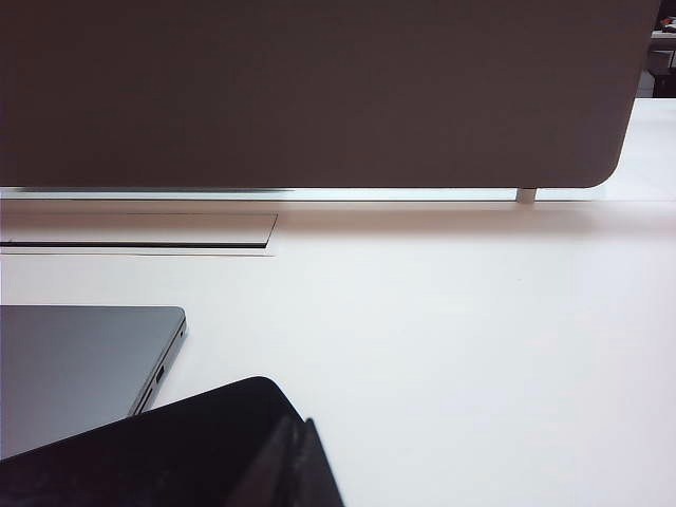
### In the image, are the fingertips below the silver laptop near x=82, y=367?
yes

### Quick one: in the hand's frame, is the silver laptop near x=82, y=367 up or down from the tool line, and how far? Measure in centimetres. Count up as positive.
-14.9

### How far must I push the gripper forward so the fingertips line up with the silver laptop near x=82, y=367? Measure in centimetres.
16.6

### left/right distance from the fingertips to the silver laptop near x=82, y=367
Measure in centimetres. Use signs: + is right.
-16.7

